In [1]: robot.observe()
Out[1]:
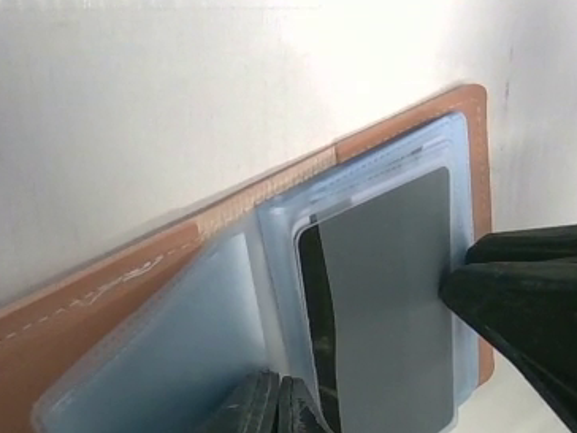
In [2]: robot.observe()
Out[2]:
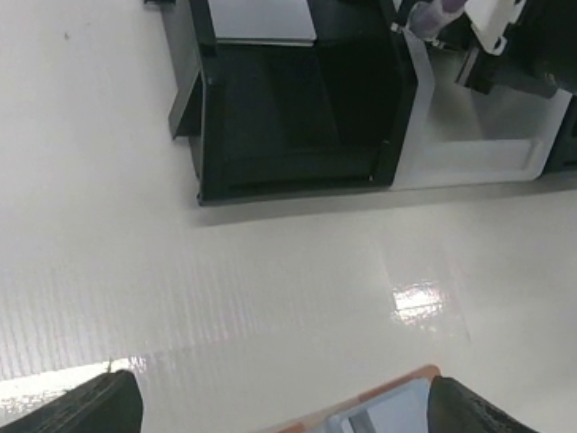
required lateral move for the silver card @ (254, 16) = left
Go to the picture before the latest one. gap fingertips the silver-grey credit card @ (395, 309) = 40 mm
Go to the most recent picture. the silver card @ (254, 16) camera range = 394 mm
